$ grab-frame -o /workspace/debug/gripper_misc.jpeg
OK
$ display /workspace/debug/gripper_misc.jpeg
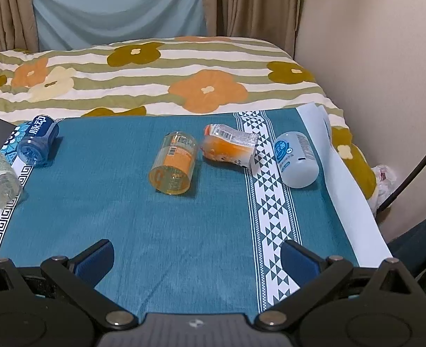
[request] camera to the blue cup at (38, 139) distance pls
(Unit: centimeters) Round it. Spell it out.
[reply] Thirty-nine centimetres.
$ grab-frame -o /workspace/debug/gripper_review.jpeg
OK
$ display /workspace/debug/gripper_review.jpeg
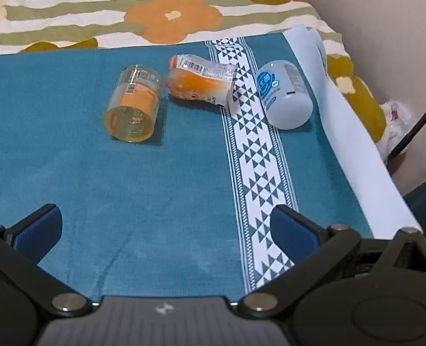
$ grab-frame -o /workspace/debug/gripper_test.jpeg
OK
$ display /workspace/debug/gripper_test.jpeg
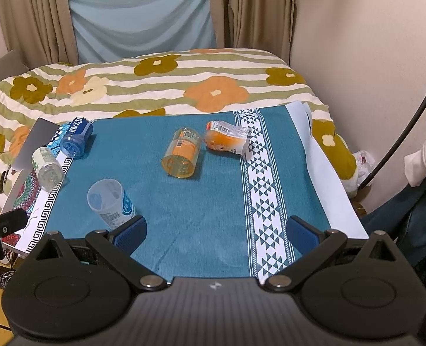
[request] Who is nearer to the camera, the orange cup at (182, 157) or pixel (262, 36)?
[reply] The orange cup at (182, 157).
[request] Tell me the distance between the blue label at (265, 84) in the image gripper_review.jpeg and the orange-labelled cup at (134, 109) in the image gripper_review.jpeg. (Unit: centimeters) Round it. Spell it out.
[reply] Seventeen centimetres.
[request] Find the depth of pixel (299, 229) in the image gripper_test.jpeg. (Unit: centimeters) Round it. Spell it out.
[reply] Eleven centimetres.
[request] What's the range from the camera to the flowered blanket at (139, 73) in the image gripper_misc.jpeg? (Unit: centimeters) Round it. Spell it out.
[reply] One hundred centimetres.
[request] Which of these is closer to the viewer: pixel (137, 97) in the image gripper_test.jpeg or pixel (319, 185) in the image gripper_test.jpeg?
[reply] Pixel (319, 185) in the image gripper_test.jpeg.
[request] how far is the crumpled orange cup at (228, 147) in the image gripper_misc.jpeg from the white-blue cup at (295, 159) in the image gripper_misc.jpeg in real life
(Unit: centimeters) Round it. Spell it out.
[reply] Ten centimetres.
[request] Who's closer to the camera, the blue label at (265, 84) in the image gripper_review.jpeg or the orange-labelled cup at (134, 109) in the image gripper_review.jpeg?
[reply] The orange-labelled cup.
